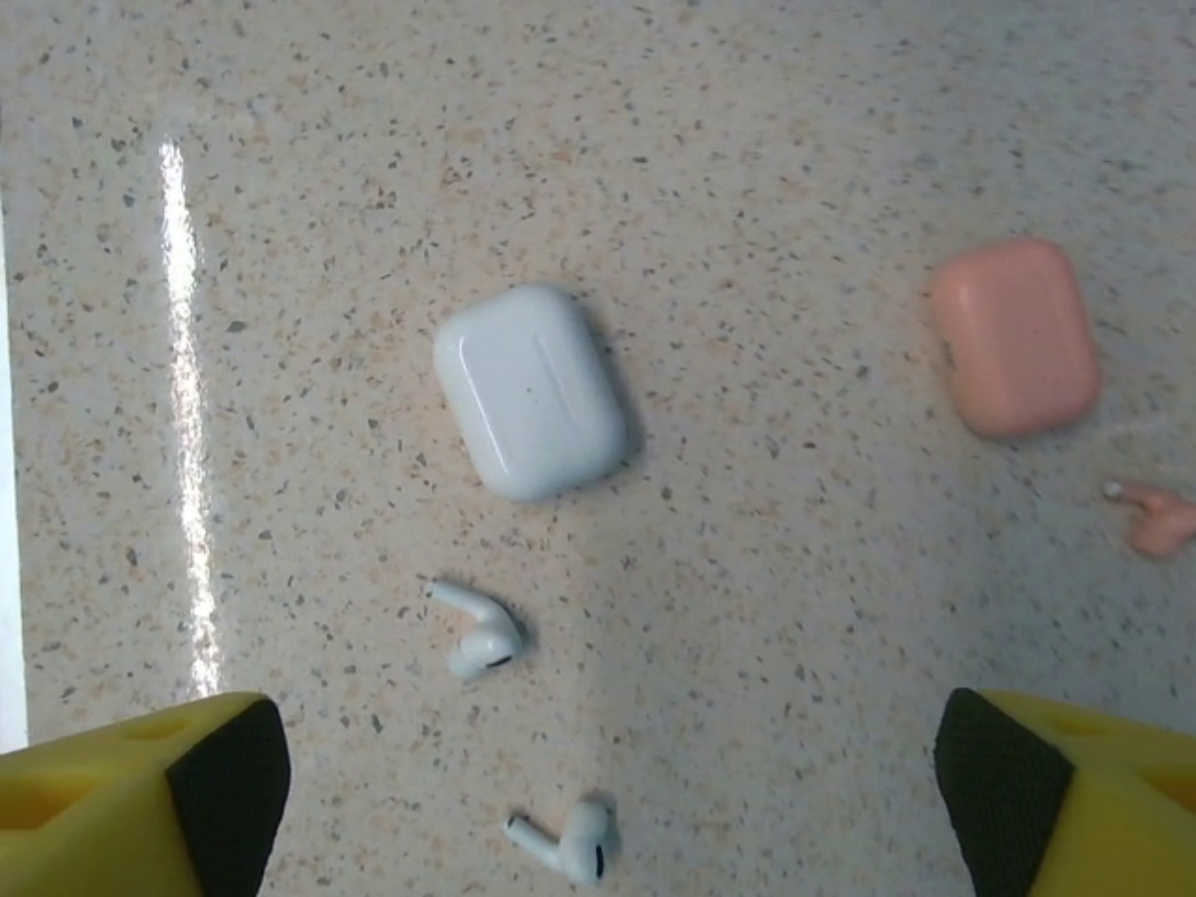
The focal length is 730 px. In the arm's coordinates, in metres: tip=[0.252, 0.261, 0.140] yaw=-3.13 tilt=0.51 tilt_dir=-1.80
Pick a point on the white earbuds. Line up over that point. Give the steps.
White earbuds: pixel (477, 636)
Where the gripper would land: (555, 584)
Offset right in the image ≈ -0.023 m
Offset up in the image ≈ -0.013 m
Image right, in the arm's axes = (cos(yaw), sin(yaw)) = (cos(-3.13), sin(-3.13)) = (-1.000, -0.012)
Image up, in the arm's axes = (-sin(yaw), cos(yaw)) = (0.012, -1.000)
Move = offset right × image right + offset up × image up = -0.023 × (-1.000, -0.012) + (-0.013) × (0.012, -1.000) = (0.023, 0.013) m
Target = tip + move = (0.252, 0.261) + (0.023, 0.013) = (0.275, 0.274) m
Distance to move = √(0.023² + 0.013²) = 0.026 m
Lined up to begin with (within 0.02 m)? 0.026 ≥ 0.02, so no
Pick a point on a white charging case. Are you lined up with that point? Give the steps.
White charging case: pixel (535, 389)
Where the gripper would land: (555, 584)
Offset right in the image ≈ -0.006 m
Offset up in the image ≈ 0.056 m
Image right, in the arm's axes = (cos(yaw), sin(yaw)) = (cos(-3.13), sin(-3.13)) = (-1.000, -0.012)
Image up, in the arm's axes = (-sin(yaw), cos(yaw)) = (0.012, -1.000)
Move = offset right × image right + offset up × image up = -0.006 × (-1.000, -0.012) + 0.056 × (0.012, -1.000) = (0.007, -0.056) m
Target = tip + move = (0.252, 0.261) + (0.007, -0.056) = (0.259, 0.205) m
Distance to move = √(0.007² + (-0.056)²) = 0.056 m
Lined up (within 0.02 m)? 0.056 ≥ 0.02, so no
